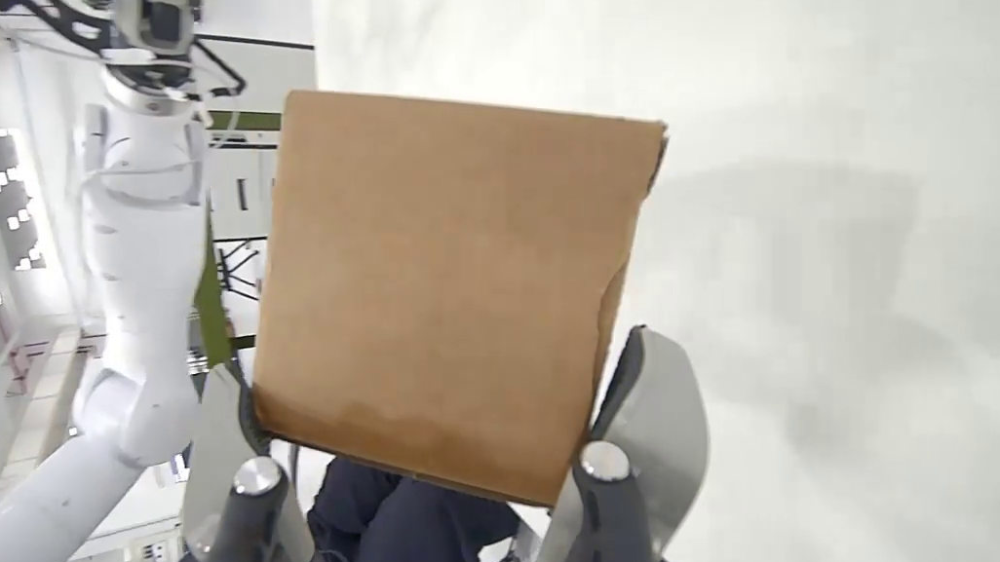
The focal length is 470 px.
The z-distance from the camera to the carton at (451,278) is 10.2 centimetres.
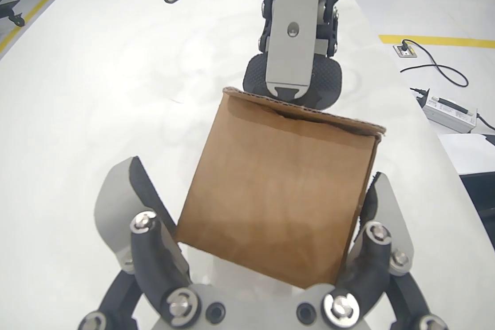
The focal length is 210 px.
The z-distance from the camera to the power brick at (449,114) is 95.9 centimetres.
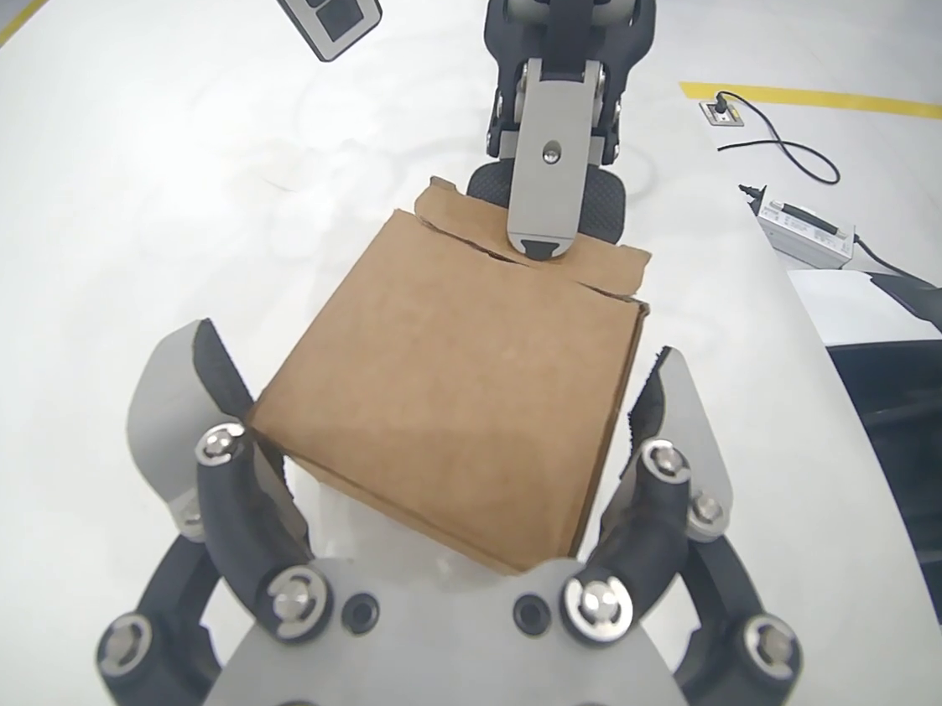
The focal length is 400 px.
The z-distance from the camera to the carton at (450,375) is 11.0 centimetres.
